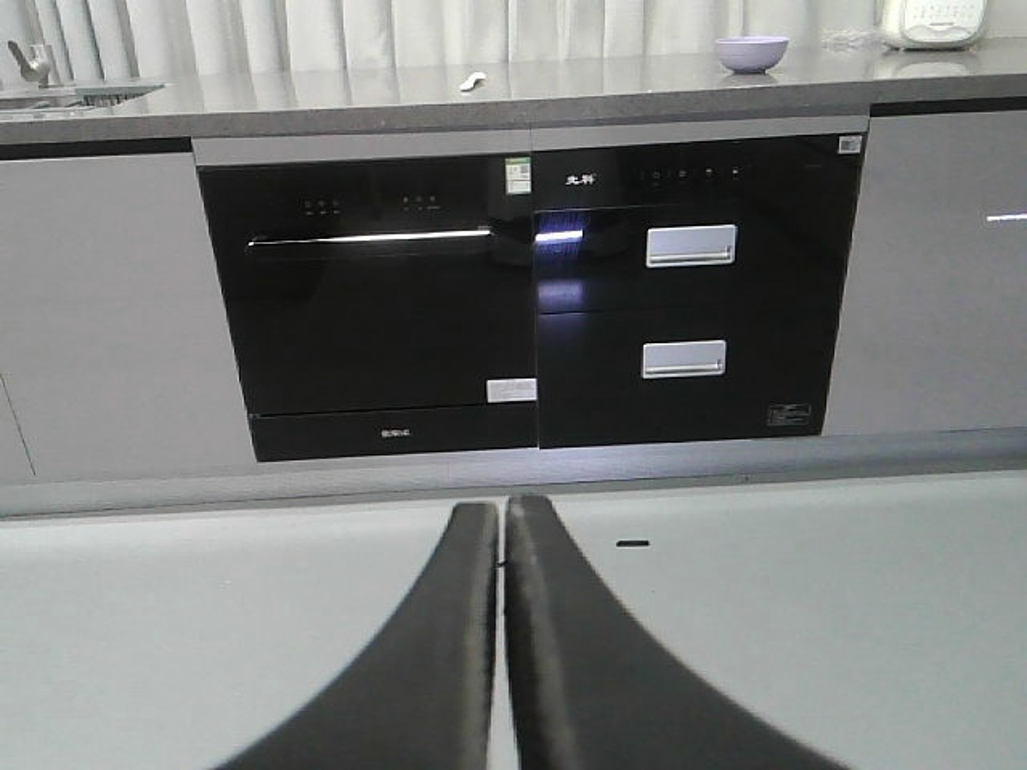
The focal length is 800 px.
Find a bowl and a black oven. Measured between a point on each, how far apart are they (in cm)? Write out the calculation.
Bowl: pixel (743, 55), depth ≈ 144.5 cm
Black oven: pixel (376, 276), depth ≈ 147.6 cm
Difference across the image ≈ 77.5 cm
Depth difference = 147.6 - 144.5 = 3.1 cm
Total distance = √(difference across the image² + depth difference²) = √(77.5² + 3.1²) = 77.6 cm
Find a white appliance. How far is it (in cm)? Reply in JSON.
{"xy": [960, 28], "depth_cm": 163.6}
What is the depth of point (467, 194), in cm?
142.0
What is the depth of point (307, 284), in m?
1.48
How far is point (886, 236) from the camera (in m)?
1.46
